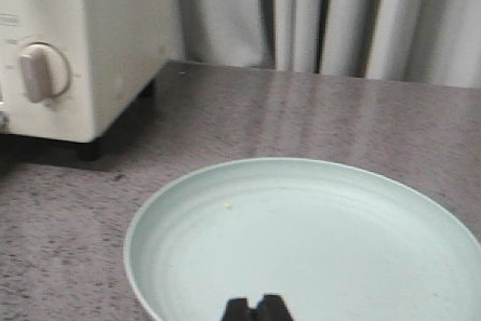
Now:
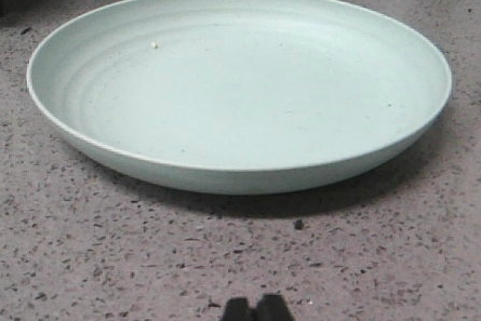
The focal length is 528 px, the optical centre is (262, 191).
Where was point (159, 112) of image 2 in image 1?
[228, 283]
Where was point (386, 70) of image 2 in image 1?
[433, 255]
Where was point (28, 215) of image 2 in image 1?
out of view
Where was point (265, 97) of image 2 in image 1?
[321, 274]
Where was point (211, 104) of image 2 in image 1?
[273, 277]
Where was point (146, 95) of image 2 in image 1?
[218, 262]
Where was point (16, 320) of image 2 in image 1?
out of view
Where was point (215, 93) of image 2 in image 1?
[278, 265]
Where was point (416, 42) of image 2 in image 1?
[462, 236]
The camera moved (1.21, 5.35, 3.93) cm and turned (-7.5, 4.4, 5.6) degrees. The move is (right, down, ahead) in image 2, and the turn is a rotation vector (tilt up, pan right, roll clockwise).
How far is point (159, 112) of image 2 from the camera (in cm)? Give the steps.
Match in image 1: (228, 283)
Lens distortion: small
Corrected for the turn = (228, 283) rotated by (7.5, -4.4, -5.6) degrees = (194, 218)
Disparity in y = 218 - 112 = 106 px
Pixels from centre = 218 - 191 = 27 px
Depth = (focal length * move down - pixels from centre * move ahead) / disparity = (528 * 5.35 - 27 * 3.93) / 106 = (2824.8 - 106.11) / 106 = 2718.69 / 106 = 25.6 cm
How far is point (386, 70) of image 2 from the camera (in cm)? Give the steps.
Match in image 1: (433, 255)
Lens distortion: small
Corrected for the turn = (433, 255) rotated by (7.5, -4.4, -5.6) degrees = (390, 170)
Disparity in y = 170 - 70 = 100 px
Pixels from centre = 170 - 191 = -21 px
Depth = (focal length * move down - pixels from centre * move ahead) / disparity = (528 * 5.35 - (-21) * 3.93) / 100 = (2824.8 - (-82.53)) / 100 = 2907.33 / 100 = 29.1 cm
